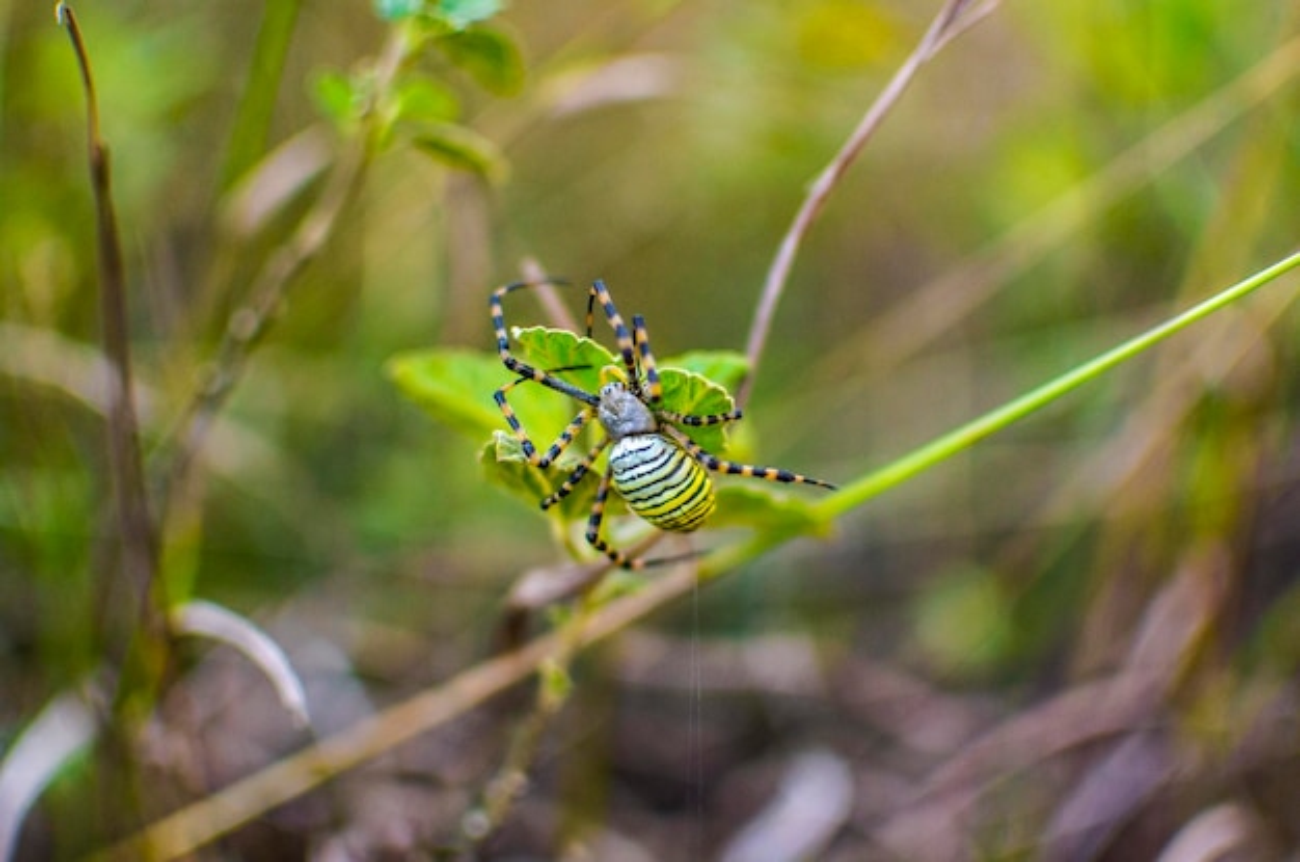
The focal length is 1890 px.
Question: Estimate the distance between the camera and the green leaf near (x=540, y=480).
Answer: 194 mm

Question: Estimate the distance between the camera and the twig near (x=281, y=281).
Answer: 213 mm

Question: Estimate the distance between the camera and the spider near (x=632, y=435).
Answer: 220 mm

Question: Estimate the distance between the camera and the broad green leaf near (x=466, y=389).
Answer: 201 mm

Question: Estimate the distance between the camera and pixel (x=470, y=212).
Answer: 274 mm

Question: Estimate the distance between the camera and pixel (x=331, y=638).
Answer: 300 mm

